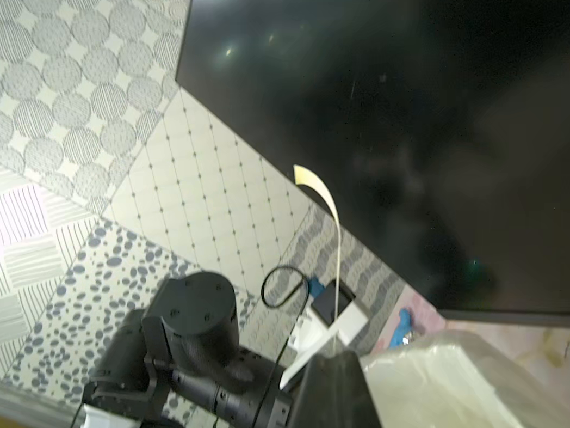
The nearer to the camera, of pixel (384, 417) and pixel (305, 41), is pixel (305, 41).
As for pixel (215, 203) and pixel (264, 26), the farther away is pixel (215, 203).
From the lens, pixel (291, 108) is about 27 centimeters away.
In camera coordinates, pixel (61, 186) has a depth of 73 centimeters.
From where the picture was taken, pixel (289, 214) is about 80 centimeters away.
The straight-line distance between pixel (61, 186) and pixel (305, 41) is 67 centimeters.
